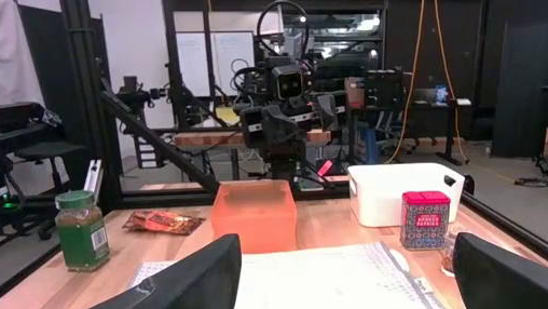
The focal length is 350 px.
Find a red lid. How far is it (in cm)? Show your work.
Location: (413, 198)
Edges: (402, 198), (449, 198)
Size in the image = 449 - 402 = 47 px
Real size ≈ 6.8 cm
Depth = focal length * real size / size in the image = 350 * 6.8 / 47 = 50.6 cm
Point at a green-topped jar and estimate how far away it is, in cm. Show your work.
Location: (80, 225)
Edges: (73, 192), (89, 270)
Size in the image = sqrt((89 - 73)^2 + (270 - 192)^2) = 80 px
Real size ≈ 11.1 cm
Depth = focal length * real size / size in the image = 350 * 11.1 / 80 = 48.6 cm
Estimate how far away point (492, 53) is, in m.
4.661
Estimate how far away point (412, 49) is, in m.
4.568
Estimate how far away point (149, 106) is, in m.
1.923
